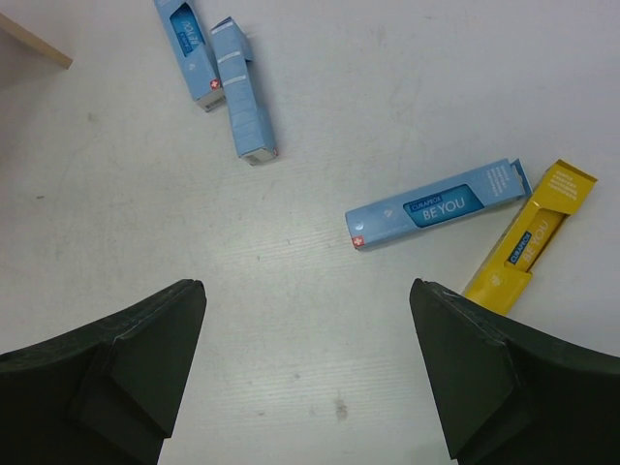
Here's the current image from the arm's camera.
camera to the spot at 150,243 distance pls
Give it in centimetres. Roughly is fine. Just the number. 46
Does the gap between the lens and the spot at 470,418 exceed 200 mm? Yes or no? no
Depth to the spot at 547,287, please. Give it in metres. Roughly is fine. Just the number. 0.35
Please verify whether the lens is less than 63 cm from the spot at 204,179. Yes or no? yes
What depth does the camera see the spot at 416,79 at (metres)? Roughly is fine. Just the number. 0.40
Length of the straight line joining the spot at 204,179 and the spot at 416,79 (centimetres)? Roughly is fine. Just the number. 26
